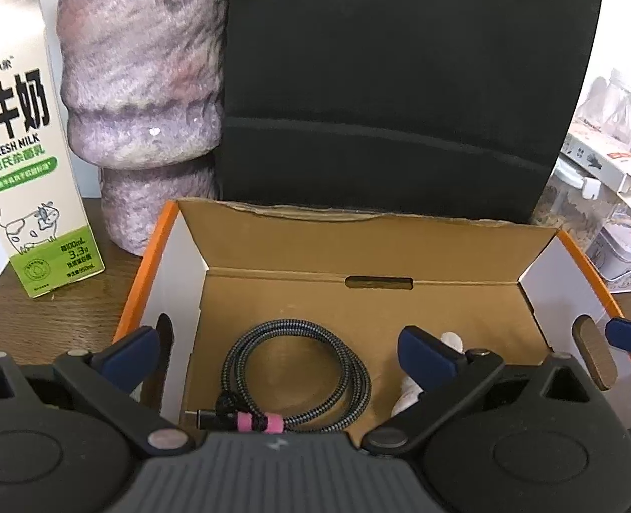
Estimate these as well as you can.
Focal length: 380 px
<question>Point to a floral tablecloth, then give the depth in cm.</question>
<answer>I don't see a floral tablecloth.</answer>
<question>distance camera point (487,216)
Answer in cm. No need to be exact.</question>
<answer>28 cm</answer>
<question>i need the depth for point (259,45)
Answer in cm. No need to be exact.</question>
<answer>19 cm</answer>
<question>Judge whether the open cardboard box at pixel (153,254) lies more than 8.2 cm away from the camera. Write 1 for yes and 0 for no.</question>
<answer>1</answer>
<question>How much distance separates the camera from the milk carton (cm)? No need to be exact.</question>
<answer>17 cm</answer>
